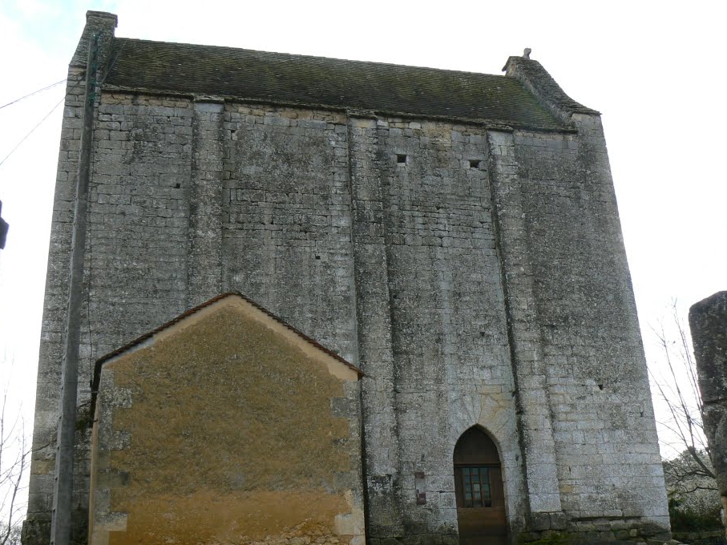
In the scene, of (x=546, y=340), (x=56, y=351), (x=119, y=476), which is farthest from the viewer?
(x=546, y=340)

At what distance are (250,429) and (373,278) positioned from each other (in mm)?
6176

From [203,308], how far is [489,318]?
7.31 m

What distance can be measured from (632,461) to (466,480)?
132 inches

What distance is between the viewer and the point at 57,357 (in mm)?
13028

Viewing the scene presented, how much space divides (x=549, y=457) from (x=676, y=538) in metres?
4.11

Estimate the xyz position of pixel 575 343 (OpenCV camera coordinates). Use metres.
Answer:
(4.36, 1.45, 15.49)

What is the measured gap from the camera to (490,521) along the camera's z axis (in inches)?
562

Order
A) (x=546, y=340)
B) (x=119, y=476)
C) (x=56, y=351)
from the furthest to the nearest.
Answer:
(x=546, y=340) → (x=56, y=351) → (x=119, y=476)

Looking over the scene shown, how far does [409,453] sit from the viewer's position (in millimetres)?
13938

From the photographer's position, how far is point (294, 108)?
16.2 metres

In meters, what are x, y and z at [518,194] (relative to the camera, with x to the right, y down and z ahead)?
(3.36, -1.70, 16.42)

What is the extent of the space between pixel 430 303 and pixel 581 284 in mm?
3385

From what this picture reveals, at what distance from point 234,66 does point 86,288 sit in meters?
6.88

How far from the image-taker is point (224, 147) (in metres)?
15.5

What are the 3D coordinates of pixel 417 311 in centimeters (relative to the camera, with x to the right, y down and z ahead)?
(107, 78, 1509)

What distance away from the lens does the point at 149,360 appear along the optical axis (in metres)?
9.35

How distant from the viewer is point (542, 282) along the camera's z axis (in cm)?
1585

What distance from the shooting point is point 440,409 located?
1442cm

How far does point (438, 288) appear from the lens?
50.4ft

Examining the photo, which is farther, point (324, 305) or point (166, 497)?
point (324, 305)

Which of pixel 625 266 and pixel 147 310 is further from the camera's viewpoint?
pixel 625 266
